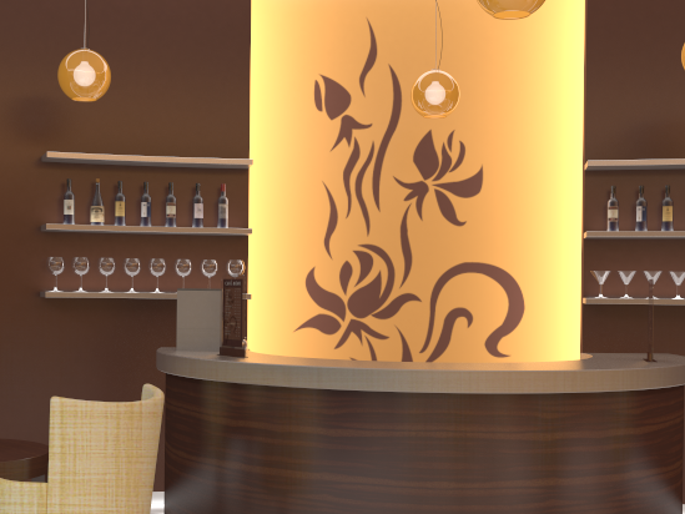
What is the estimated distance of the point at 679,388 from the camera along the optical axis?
5623 millimetres

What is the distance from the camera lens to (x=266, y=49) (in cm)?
817

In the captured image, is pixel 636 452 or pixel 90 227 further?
pixel 90 227

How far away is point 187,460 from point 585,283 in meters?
3.12

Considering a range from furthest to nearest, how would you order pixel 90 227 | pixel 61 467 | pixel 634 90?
pixel 634 90
pixel 90 227
pixel 61 467

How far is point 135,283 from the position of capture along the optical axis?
23.5ft

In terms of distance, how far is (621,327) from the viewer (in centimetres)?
731

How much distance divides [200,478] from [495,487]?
4.79ft

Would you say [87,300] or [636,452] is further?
[87,300]

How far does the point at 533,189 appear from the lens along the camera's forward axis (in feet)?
26.7

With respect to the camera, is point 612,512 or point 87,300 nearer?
point 612,512

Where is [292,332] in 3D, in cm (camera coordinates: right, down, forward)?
(-37, 55, 811)

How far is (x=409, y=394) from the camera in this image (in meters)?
4.86

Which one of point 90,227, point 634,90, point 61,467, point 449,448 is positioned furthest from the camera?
point 634,90

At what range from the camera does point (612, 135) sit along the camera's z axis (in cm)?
736

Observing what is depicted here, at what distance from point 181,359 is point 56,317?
1.84 metres

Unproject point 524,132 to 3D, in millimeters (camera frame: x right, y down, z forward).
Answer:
(1305, -892, 8145)

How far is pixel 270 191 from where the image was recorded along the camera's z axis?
8140 mm

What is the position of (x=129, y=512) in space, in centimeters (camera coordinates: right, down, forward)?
(-85, 102, 434)

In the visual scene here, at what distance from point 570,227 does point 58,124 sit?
369 centimetres

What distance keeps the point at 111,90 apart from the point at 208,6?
0.86 m

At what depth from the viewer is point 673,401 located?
5.51m

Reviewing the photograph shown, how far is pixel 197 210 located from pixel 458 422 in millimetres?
2879
